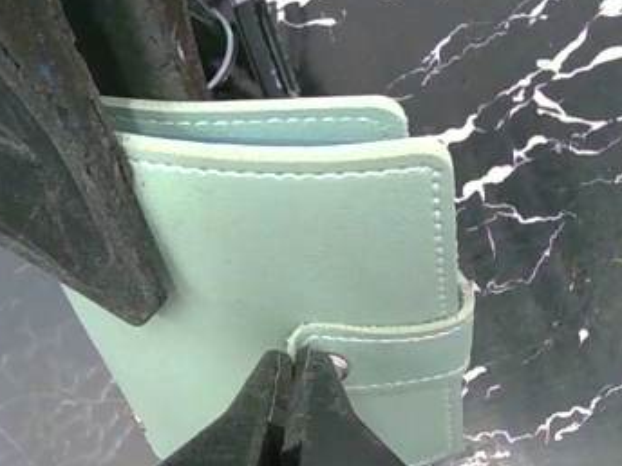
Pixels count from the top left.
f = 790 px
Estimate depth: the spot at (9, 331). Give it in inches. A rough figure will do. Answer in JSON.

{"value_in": 21}

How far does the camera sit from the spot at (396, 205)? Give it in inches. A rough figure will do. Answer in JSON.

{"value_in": 5}

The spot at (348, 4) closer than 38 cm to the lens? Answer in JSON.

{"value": false}

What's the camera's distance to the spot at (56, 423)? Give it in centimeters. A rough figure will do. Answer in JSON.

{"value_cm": 51}

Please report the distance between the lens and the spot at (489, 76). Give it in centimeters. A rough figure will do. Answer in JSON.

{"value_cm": 44}

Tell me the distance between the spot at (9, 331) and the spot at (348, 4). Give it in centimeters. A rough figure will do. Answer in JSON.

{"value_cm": 32}

